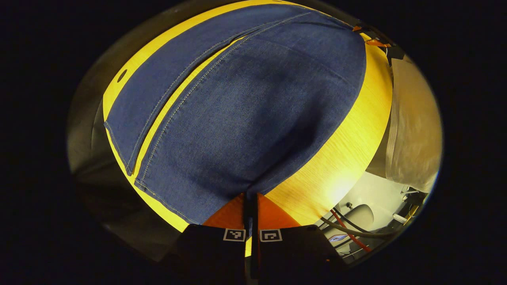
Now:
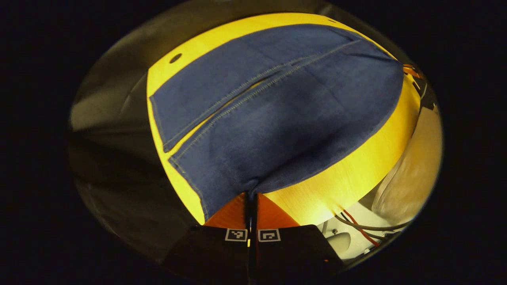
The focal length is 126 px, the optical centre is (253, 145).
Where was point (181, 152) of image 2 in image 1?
[143, 172]
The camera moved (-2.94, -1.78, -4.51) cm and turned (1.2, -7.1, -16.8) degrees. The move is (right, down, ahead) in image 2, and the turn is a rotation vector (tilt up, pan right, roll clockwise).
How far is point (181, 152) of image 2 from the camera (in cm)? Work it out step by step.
Match in image 1: (143, 172)
Lens distortion: too large to triangulate
Estimated depth ≈ 19.7 cm
